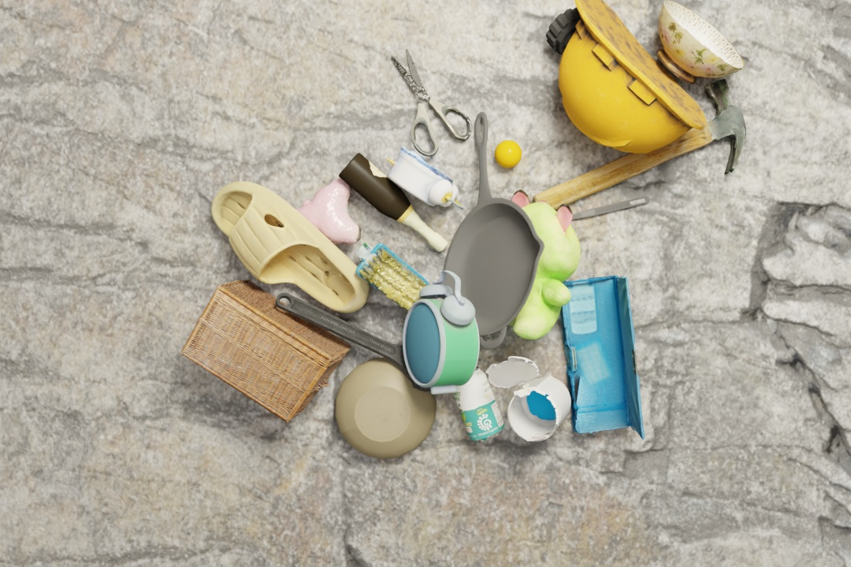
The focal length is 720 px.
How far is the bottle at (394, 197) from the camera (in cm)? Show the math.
Opposite edges: (348, 163), (445, 250)
Actual size across the line of sight ≈ 18.9 cm
Size in pixels = √((445 - 348)² + (250 - 163)²) = 130 px
Distance from the camera = focal length · actual size / size in pixels = 720 · 18.9 / 130 = 104.7 cm
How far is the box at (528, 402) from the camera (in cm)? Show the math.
Opposite edges: (510, 356), (548, 438)
Actual size across the line of sight ≈ 12.7 cm
Size in pixels = √((548 - 510)² + (438 - 356)²) = 90 px
Distance from the camera = focal length · actual size / size in pixels = 720 · 12.7 / 90 = 101.6 cm
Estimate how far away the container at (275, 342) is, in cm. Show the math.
Opposite edges: (205, 307), (325, 385)
Actual size across the line of sight ≈ 20.3 cm
Size in pixels = √((325 - 205)² + (385 - 307)²) = 143 px
Distance from the camera = focal length · actual size / size in pixels = 720 · 20.3 / 143 = 102.2 cm
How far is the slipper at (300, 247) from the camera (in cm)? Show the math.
Opposite edges: (218, 191), (352, 312)
Actual size across the line of sight ≈ 25.5 cm
Size in pixels = √((352 - 218)² + (312 - 191)²) = 181 px
Distance from the camera = focal length · actual size / size in pixels = 720 · 25.5 / 181 = 101.4 cm
